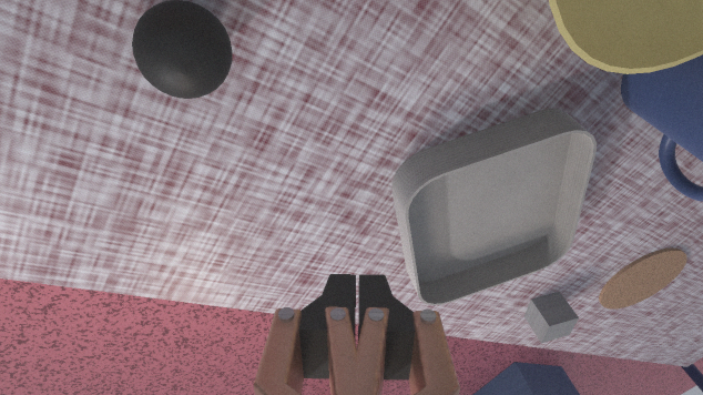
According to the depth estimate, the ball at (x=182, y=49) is 0.171 meters from the camera.
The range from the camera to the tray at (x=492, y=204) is 0.340 meters.
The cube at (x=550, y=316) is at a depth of 0.449 meters.
